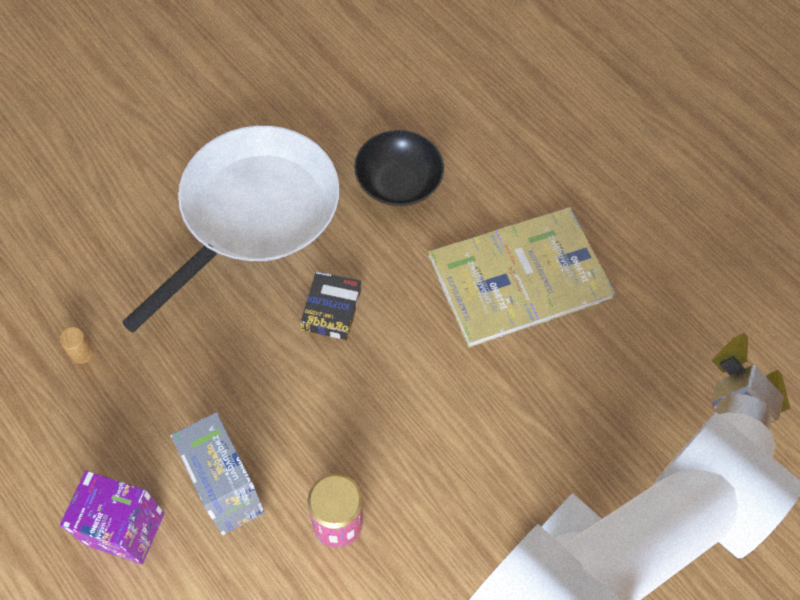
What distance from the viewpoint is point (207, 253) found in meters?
1.356

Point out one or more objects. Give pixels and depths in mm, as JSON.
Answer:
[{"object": "pan", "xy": [250, 202], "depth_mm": 1444}, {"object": "box", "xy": [217, 473], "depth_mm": 1104}]

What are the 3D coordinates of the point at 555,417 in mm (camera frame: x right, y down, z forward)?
(217, 164, 1308)

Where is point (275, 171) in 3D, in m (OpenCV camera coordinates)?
(-0.195, -0.202, 1.471)

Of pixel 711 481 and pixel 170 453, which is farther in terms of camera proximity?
pixel 170 453

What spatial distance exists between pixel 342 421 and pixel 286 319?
0.177m

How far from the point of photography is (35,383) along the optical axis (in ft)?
4.290

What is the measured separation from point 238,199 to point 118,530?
0.553 meters

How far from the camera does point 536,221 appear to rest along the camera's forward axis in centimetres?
142.8

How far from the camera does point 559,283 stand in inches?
54.39

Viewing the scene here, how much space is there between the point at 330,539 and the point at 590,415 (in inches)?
15.89

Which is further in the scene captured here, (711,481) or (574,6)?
(574,6)

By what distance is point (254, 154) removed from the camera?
4.858ft

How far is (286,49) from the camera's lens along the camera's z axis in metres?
1.585

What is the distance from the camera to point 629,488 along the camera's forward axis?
126.6 centimetres

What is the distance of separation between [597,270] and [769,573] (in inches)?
18.68

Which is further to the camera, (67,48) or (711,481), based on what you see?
(67,48)

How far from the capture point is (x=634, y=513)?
2.937ft
